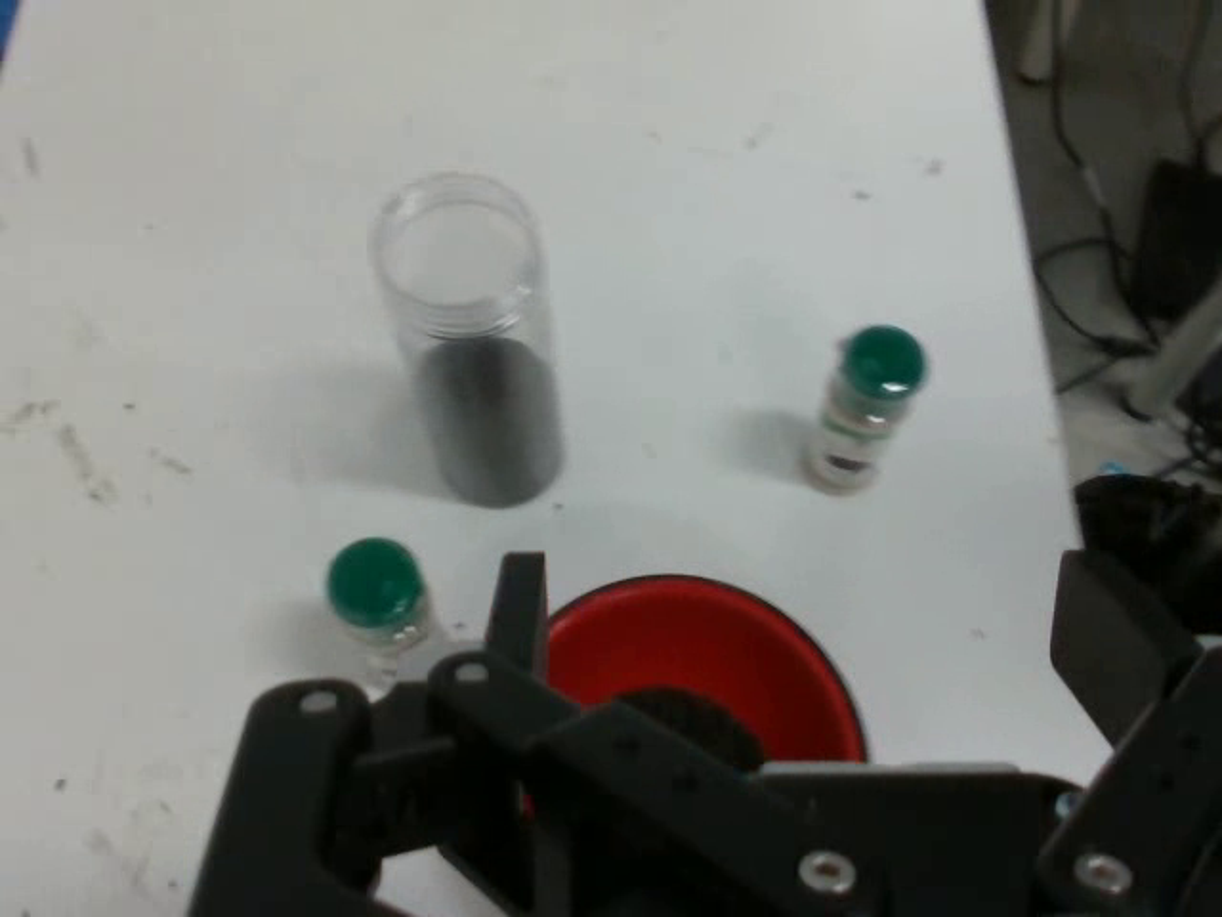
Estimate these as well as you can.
1. Is the red bowl seen at <697, 635> found to the left or right of the green cap seen at <375, 587> in this wrist-cam image?
right
2. Considering the gripper fingers open to 7 cm, is the green cap seen at <375, 587> too wide to fit between them? Return a boolean.
false
